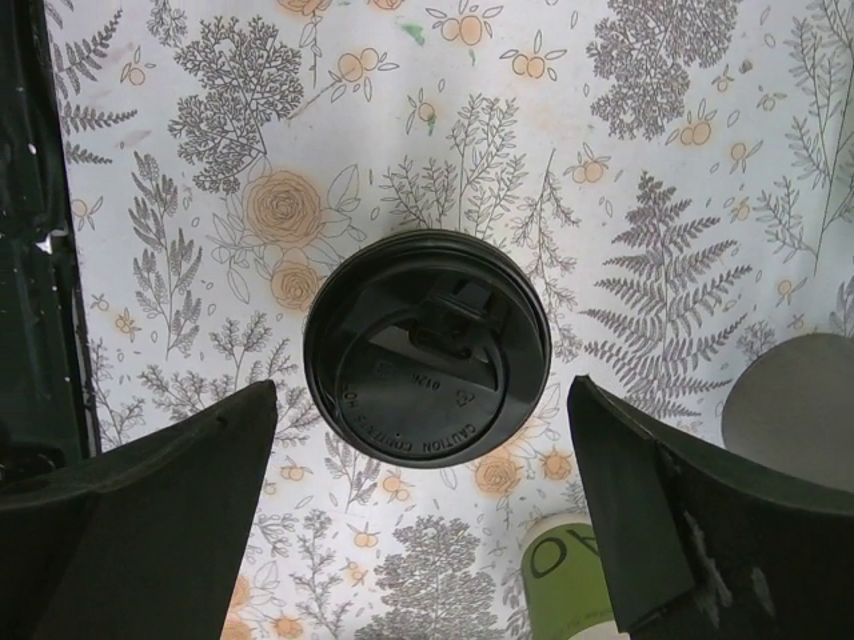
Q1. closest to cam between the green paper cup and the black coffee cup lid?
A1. The black coffee cup lid.

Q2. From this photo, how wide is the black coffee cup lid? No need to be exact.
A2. 0.08 m.

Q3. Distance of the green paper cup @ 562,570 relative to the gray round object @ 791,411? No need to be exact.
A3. 0.16 m.

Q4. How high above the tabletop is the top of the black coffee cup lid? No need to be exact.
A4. 0.13 m.

